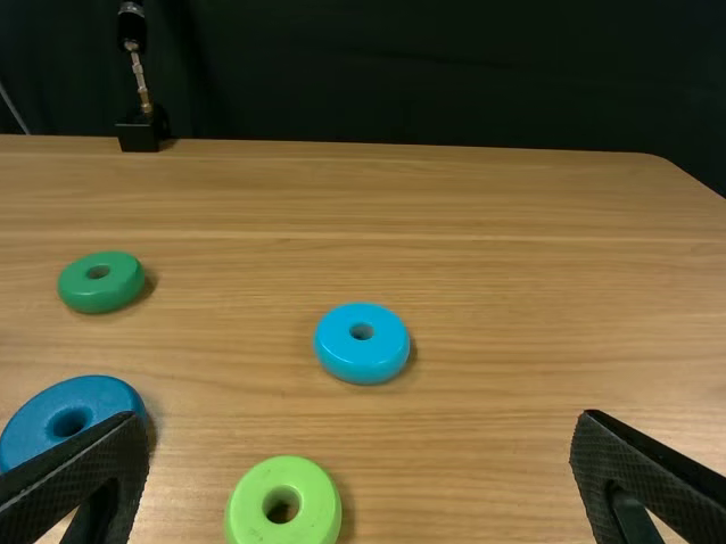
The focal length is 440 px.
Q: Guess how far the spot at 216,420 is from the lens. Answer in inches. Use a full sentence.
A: The spot at 216,420 has a depth from the camera of 10.0 in.
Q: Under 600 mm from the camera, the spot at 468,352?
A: yes
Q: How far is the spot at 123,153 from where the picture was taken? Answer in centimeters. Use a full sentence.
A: The camera is separated from the spot at 123,153 by 54.0 cm.
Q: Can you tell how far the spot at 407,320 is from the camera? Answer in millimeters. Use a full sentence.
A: Seen from the camera, the spot at 407,320 lies at a depth of 330 mm.
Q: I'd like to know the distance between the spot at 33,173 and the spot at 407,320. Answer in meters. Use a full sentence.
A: Between the spot at 33,173 and the spot at 407,320, the distance is 0.457 m.
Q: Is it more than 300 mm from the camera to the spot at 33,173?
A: yes
